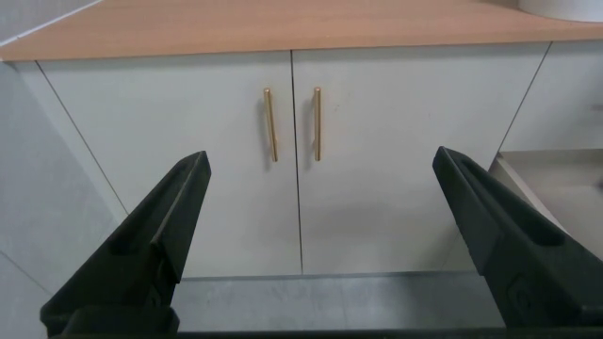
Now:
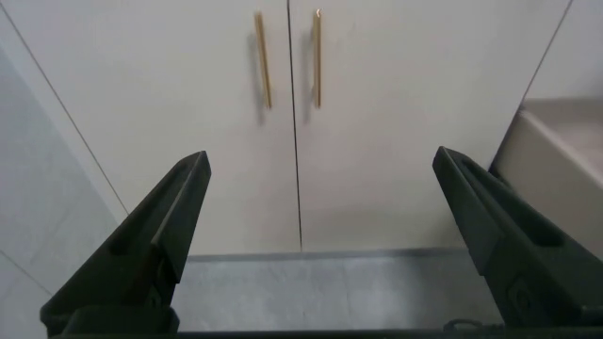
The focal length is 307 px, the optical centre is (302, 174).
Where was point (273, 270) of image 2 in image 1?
[276, 289]
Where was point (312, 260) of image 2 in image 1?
[312, 279]
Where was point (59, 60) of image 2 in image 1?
[91, 121]
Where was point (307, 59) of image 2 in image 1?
[309, 120]
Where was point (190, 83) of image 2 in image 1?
[205, 138]
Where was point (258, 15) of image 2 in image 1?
[267, 91]
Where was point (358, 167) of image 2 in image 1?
[354, 204]
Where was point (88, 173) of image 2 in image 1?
[110, 210]
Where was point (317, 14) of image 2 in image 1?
[317, 89]
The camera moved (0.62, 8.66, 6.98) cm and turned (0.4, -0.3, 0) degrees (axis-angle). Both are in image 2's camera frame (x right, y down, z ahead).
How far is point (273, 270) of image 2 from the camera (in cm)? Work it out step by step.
Match in image 1: (276, 289)
Lens distortion: small
With the camera's turn undone = (276, 289) rotated by (-0.4, 0.3, 0) degrees = (278, 291)
Parallax in y = 291 − 270 = 21 px
Pixels from centre = 291 − 174 = 117 px
Depth = (focal length × move down − pixels from centre × move ahead) ÷ parallax = (307 × 8.66 − 117 × 6.98) ÷ 21 = (2658.62 − 816.66) ÷ 21 = 1841.96 ÷ 21 = 87.7 cm
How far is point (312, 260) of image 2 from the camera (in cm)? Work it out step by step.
Match in image 1: (312, 279)
Lens distortion: small
With the camera's turn undone = (312, 279) rotated by (-0.4, 0.3, 0) degrees = (314, 281)
Parallax in y = 281 − 260 = 21 px
Pixels from centre = 281 − 174 = 107 px
Depth = (focal length × move down − pixels from centre × move ahead) ÷ parallax = (307 × 8.66 − 107 × 6.98) ÷ 21 = (2658.62 − 746.86) ÷ 21 = 1911.76 ÷ 21 = 91.0 cm
